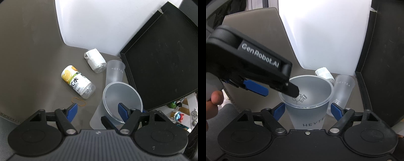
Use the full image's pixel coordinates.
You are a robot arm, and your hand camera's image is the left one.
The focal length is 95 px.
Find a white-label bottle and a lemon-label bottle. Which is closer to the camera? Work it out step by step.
White-label bottle: pixel (95, 60), depth: about 38.5 cm
Lemon-label bottle: pixel (78, 82), depth: about 31.3 cm
Depths: 31.3 < 38.5
Closer: lemon-label bottle
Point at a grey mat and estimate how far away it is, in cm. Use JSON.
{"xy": [31, 62], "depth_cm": 21.4}
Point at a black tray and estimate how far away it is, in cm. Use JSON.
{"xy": [161, 62], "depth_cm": 32.5}
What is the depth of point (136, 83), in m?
0.452
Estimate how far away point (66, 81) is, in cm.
32.9
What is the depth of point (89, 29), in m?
0.425
